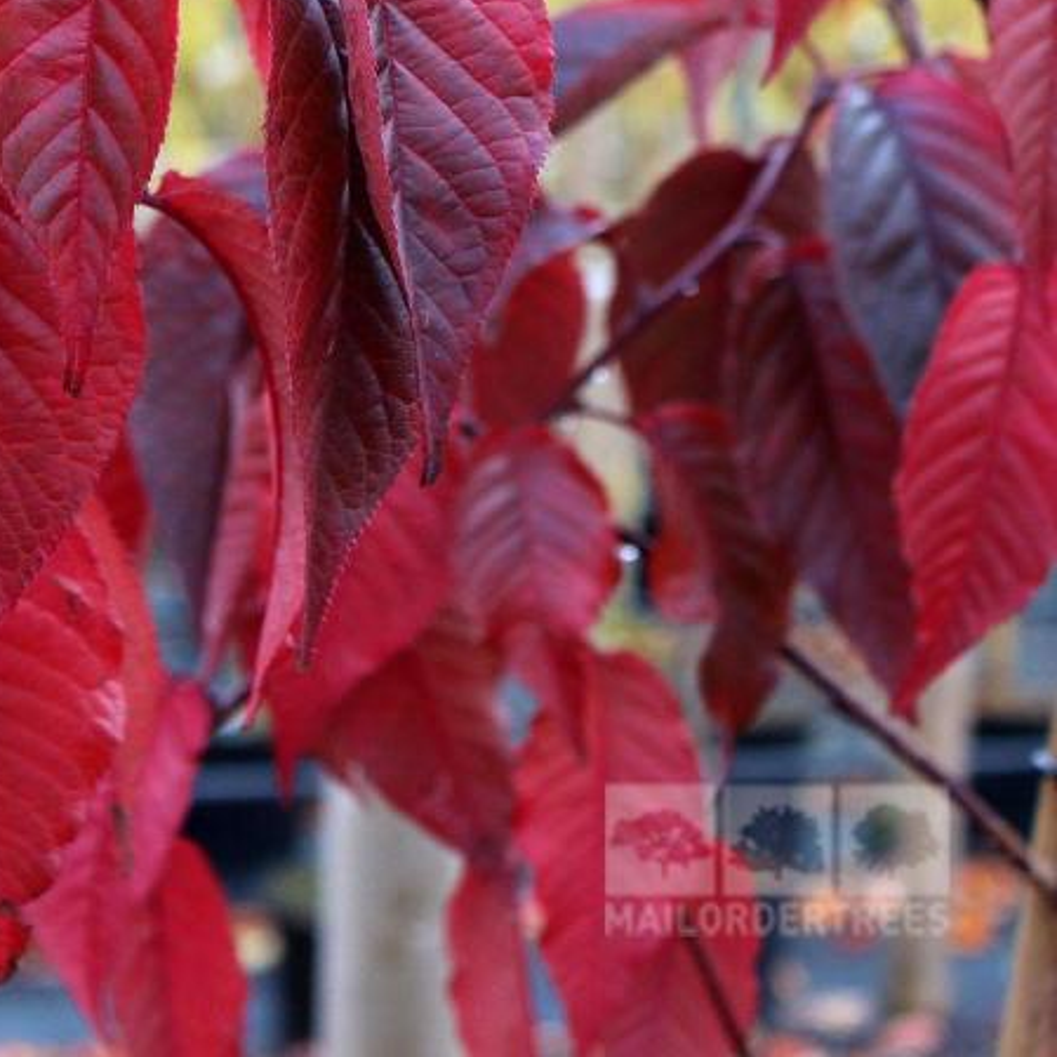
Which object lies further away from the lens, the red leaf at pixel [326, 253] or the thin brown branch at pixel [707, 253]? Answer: the thin brown branch
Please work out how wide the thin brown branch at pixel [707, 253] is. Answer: 0.4 cm
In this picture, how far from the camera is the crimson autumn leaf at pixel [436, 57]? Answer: 40.3 cm
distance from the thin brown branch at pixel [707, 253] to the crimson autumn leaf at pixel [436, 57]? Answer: 19.4 cm
